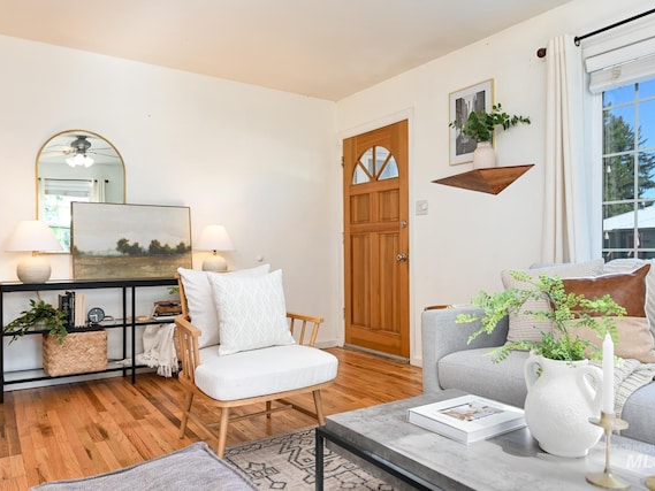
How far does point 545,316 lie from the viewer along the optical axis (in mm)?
1363

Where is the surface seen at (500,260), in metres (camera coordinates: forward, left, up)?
(3.51, -1.24, -0.11)

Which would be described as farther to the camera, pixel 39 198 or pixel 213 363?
pixel 39 198

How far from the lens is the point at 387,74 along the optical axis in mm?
4368

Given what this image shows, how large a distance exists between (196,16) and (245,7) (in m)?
0.37

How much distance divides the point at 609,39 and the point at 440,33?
113cm

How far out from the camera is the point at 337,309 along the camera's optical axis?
16.8 feet

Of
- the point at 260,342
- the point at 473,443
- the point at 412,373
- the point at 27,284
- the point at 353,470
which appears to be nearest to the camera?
the point at 473,443

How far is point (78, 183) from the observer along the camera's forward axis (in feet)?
12.4

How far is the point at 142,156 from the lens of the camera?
4068mm

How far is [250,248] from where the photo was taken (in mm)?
4609

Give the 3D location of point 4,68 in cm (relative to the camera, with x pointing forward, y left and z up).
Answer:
(355, 234, 129)

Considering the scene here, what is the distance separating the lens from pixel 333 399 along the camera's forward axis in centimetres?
321

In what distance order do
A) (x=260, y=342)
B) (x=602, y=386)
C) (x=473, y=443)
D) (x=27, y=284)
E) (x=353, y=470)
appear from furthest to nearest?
(x=27, y=284), (x=260, y=342), (x=353, y=470), (x=473, y=443), (x=602, y=386)

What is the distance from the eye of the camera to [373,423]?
1.54 metres

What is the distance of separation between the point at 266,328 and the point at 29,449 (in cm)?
130

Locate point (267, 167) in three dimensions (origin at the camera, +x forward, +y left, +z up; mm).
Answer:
(4734, 579, 757)

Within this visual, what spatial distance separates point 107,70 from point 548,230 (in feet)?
11.6

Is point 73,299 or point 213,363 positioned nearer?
point 213,363

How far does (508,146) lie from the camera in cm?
345

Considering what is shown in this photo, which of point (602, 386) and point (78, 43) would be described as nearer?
point (602, 386)

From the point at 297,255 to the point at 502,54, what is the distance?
8.39ft

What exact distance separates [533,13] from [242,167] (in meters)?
2.67
